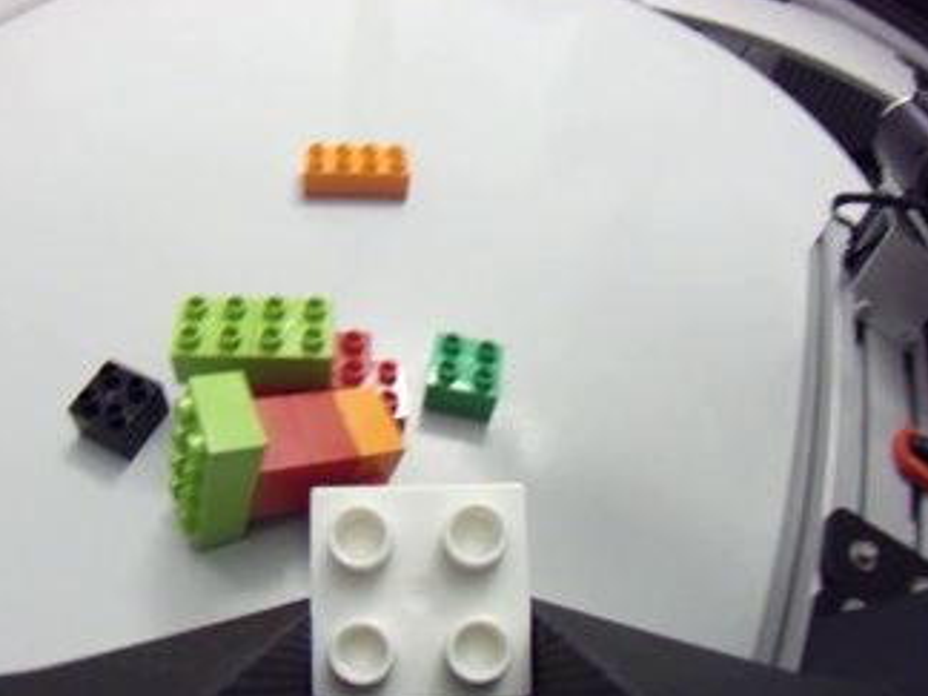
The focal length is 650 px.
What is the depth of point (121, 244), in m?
0.330
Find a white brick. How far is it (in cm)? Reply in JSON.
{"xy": [422, 580], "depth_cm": 9.2}
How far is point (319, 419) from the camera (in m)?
0.235
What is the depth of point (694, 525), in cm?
27.1
